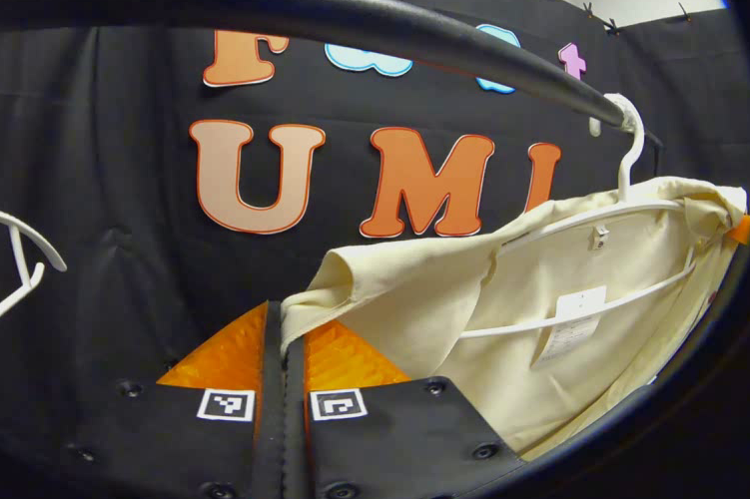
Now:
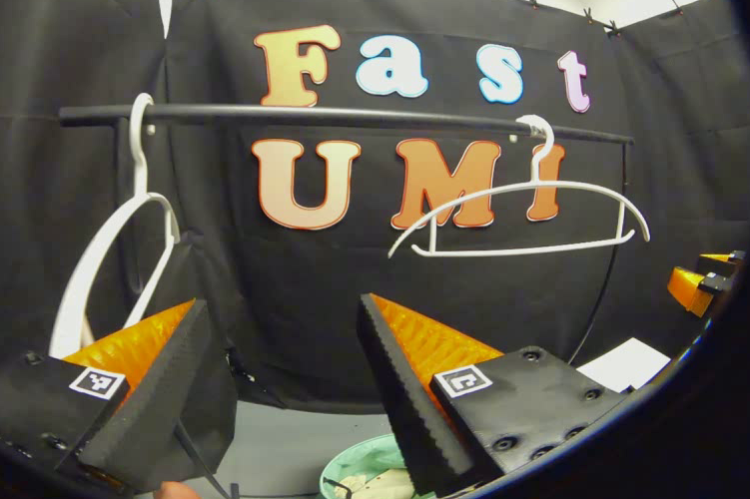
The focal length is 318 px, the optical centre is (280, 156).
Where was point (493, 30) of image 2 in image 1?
[490, 10]
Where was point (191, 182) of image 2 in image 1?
[117, 168]
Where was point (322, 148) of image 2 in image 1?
[276, 133]
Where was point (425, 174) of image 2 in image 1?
[405, 171]
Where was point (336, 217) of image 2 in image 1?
[291, 219]
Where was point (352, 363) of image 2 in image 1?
hidden
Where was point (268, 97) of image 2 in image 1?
[213, 67]
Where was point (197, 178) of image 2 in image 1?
[126, 163]
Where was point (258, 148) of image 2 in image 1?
[197, 130]
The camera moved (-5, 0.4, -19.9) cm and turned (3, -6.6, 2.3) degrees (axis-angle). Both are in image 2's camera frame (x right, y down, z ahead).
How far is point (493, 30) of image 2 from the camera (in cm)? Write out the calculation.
Same point in image 1: (490, 10)
Lens distortion: too large to triangulate
Estimated depth ≈ 92.4 cm
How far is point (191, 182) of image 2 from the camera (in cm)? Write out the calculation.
Same point in image 1: (117, 168)
Lens distortion: too large to triangulate
Estimated depth ≈ 102.9 cm
